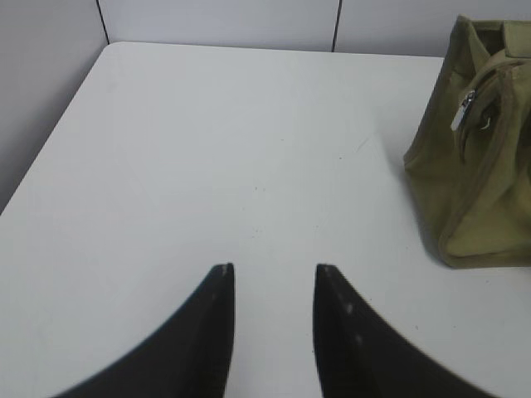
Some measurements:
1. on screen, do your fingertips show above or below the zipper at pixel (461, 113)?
below
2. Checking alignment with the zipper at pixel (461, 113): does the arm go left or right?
right
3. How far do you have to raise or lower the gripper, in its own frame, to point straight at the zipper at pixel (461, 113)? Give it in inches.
up: 0.4
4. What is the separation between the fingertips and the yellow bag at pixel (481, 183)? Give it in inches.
10.9
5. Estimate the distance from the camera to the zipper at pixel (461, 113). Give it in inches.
13.6
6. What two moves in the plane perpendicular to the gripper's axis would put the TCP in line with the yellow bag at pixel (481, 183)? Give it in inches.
right: 6.7, then down: 1.6
